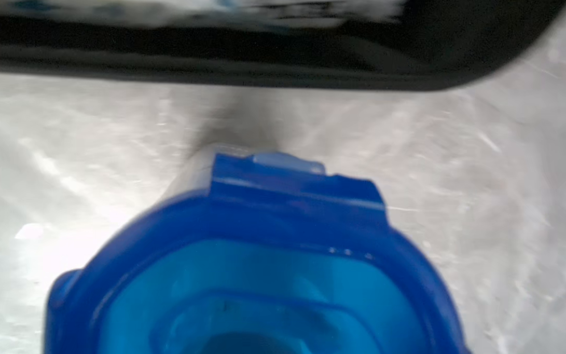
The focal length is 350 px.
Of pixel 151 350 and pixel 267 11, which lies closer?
pixel 151 350

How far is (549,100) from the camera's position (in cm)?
25.0

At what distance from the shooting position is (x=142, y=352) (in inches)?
2.50

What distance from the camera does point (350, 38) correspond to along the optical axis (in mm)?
146

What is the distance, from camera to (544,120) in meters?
0.253

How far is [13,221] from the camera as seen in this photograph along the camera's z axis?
196 mm

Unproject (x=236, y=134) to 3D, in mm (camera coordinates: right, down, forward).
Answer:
(-29, -25, 213)

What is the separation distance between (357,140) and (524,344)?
0.658 ft

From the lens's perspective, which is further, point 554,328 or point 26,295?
point 554,328

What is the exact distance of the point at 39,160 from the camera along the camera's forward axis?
0.193m

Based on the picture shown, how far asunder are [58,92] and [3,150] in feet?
0.151

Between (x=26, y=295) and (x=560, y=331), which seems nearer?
(x=26, y=295)

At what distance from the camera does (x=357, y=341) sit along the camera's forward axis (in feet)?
0.228

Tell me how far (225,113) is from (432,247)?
0.166 metres

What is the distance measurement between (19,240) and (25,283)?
0.027m

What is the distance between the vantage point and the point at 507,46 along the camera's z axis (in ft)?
0.408

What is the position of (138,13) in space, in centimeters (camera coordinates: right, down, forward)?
(-5.6, -6.0, 12.8)
